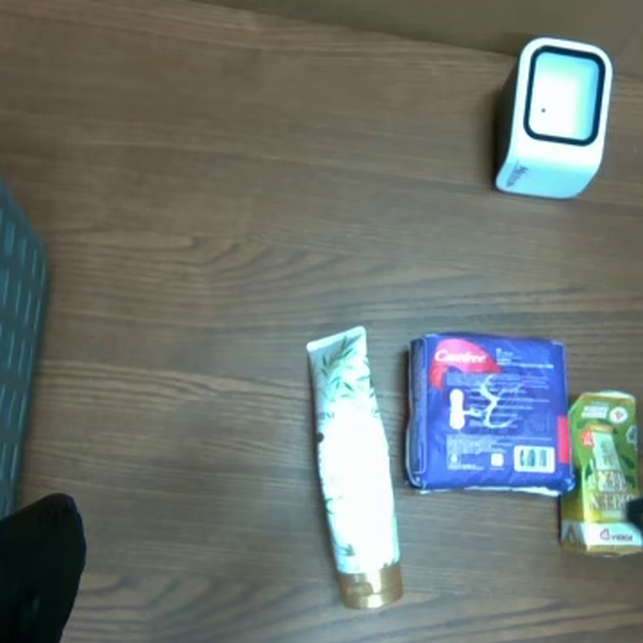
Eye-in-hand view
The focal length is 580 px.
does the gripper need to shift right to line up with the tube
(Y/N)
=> N
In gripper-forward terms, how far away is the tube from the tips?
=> 29.7 cm
